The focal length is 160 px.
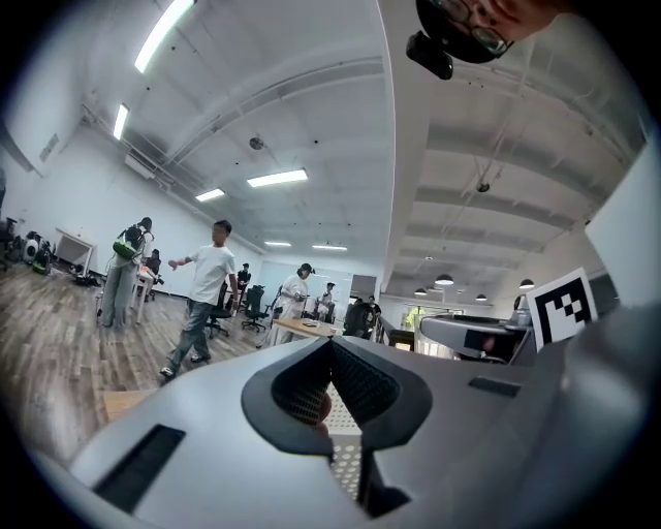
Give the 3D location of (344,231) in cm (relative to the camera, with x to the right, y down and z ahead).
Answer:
(52.5, -108.2, 548.1)

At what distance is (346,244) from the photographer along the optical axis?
6324 millimetres

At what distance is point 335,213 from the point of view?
4.494m

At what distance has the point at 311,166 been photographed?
2.965 m

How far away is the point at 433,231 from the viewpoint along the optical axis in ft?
13.665

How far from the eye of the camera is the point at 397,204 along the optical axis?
1.419m

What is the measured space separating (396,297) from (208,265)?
19.902ft

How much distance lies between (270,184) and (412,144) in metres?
3.743

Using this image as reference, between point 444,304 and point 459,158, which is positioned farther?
point 444,304

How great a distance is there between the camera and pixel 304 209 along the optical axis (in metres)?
4.535

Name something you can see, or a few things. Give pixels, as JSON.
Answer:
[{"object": "basket", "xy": [346, 467]}]

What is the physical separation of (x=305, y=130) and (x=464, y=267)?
763.6 centimetres

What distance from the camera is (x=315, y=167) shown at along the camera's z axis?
9.758 ft

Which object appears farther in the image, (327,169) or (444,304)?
(444,304)

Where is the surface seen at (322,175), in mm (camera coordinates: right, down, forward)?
(-151, -1902, 3141)

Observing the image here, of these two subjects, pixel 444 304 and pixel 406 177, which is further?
pixel 444 304

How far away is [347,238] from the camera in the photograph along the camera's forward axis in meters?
5.938

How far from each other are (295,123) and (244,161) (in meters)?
1.671
